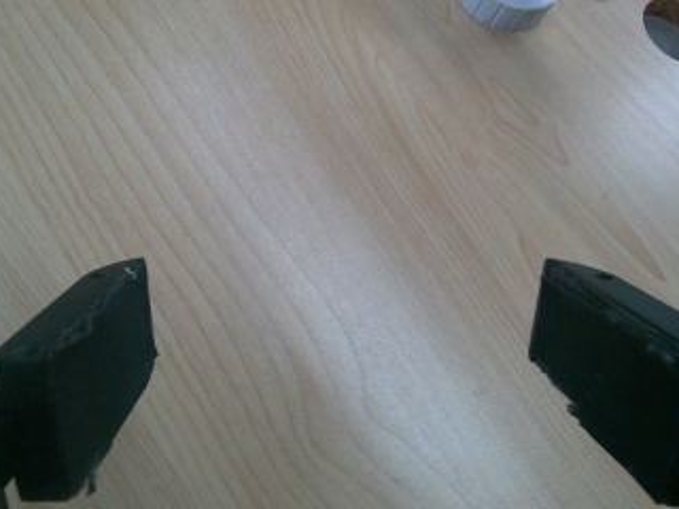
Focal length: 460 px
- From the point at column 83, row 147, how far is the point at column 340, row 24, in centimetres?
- 14.3 centimetres.
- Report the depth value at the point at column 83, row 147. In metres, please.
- 0.195 metres.
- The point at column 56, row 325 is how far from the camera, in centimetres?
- 6.5 centimetres.
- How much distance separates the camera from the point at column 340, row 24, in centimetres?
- 24.3 centimetres.
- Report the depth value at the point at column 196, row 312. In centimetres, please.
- 18.6 centimetres.
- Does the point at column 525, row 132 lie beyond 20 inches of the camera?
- No.
